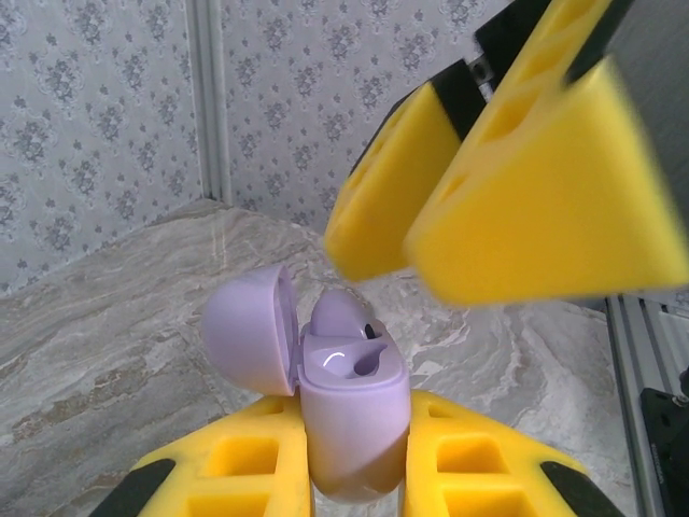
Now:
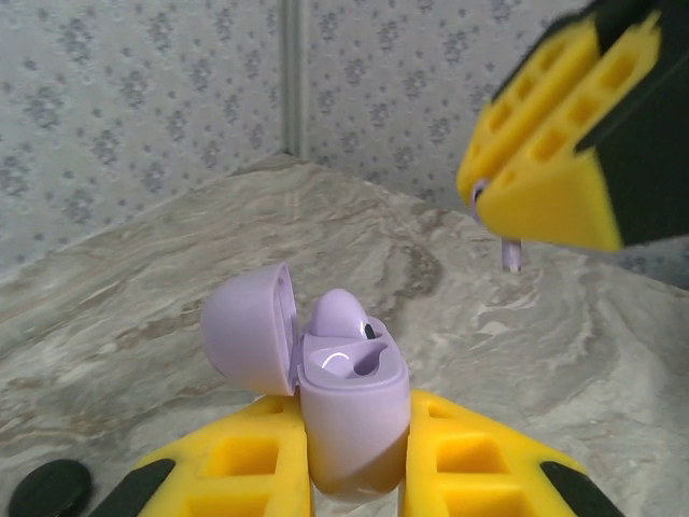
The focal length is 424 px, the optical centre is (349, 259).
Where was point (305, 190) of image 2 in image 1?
[230, 236]
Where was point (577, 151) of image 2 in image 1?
moved
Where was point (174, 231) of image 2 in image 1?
[86, 291]
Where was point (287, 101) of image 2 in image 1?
[208, 146]
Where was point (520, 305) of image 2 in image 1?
[452, 341]
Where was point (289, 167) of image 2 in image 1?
[212, 213]
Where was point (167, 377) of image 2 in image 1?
[77, 467]
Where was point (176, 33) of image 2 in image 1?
[79, 82]
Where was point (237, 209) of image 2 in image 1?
[157, 262]
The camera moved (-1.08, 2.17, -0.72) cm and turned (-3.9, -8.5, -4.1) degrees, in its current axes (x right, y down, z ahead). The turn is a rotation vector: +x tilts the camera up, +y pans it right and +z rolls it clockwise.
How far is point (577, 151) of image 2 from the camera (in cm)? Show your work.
In image 1: it moved, so can't triangulate
Depth ≈ 10.8 cm
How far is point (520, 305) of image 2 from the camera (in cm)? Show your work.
In image 1: (452, 341)
Lens distortion: small
Corrected for the turn = (452, 341) rotated by (3.9, 8.5, 4.1) degrees = (514, 324)
Parallax in y = 324 - 305 = 19 px
Pixels from centre = 324 - 259 = 65 px
Depth = (focal length · move down - pixels from centre · move ahead) / parallax = (424 · 2.17 - 65 · (-0.72)) / 19 = (920.08 - (-46.8)) / 19 = 966.88 / 19 = 50.9 cm
